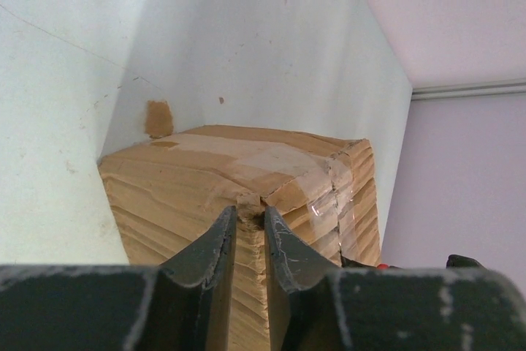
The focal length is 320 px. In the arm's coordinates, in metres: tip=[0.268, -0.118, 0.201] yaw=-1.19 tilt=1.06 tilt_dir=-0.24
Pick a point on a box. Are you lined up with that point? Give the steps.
Box: pixel (183, 183)
Spot straight below the gripper: (194, 202)
Offset right in the picture ≈ 0.003 m
Offset up in the picture ≈ 0.010 m
Picture right, in the arm's axes = (cos(yaw), sin(yaw)) = (cos(-1.19), sin(-1.19)) = (0.372, -0.928)
Picture up, in the arm's axes = (-sin(yaw), cos(yaw)) = (0.928, 0.372)
Move = offset right · picture right + offset up · picture up = 0.003 · (0.372, -0.928) + 0.010 · (0.928, 0.372) = (0.010, 0.001) m
Goal = tip + move = (0.268, -0.118) + (0.010, 0.001) = (0.278, -0.117) m
Distance to move = √(0.010² + 0.001²) = 0.010 m
Lined up (within 0.02 m)? 0.010 < 0.02, so yes
